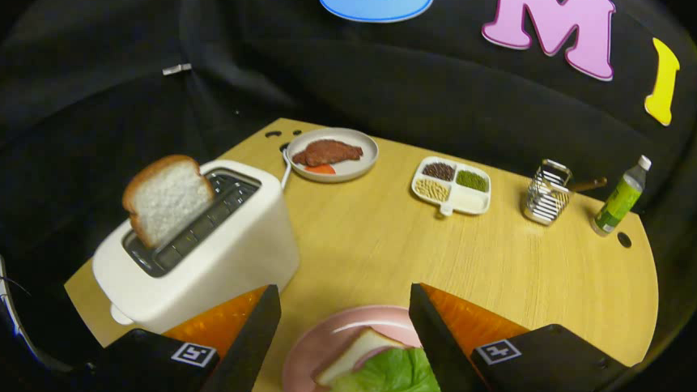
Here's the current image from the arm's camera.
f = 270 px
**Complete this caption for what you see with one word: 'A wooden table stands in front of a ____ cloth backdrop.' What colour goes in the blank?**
Black

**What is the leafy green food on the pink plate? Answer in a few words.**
A lettuce leaf

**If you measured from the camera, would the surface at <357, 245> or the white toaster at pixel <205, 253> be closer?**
The white toaster at pixel <205, 253>

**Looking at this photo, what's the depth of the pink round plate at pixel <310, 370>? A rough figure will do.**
232mm

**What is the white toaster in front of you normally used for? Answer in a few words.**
Toasting bread

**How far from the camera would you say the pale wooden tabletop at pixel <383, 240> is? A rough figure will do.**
411mm

